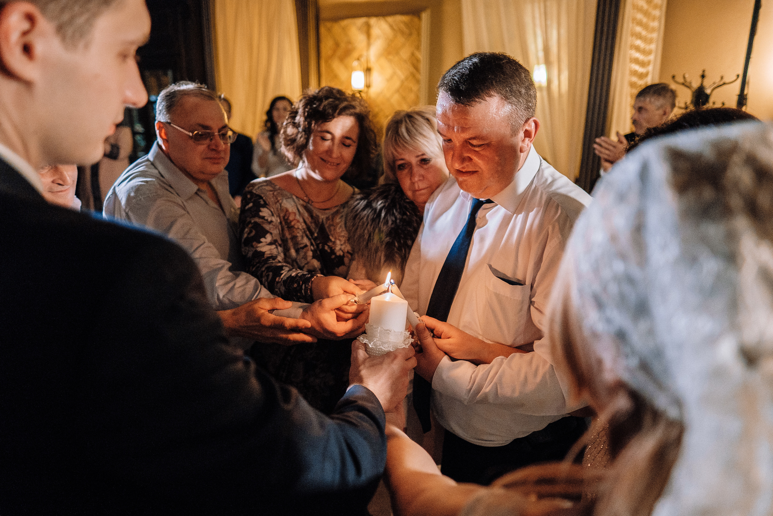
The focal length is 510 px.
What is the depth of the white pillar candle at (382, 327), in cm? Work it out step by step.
Edges: (385, 293), (385, 353)
Physical size ≈ 10.7 cm
Size in pixels = 353 - 293 = 60 px
Distance = focal length × physical size / size in pixels = 510 × 10.7 / 60 = 91.0 cm
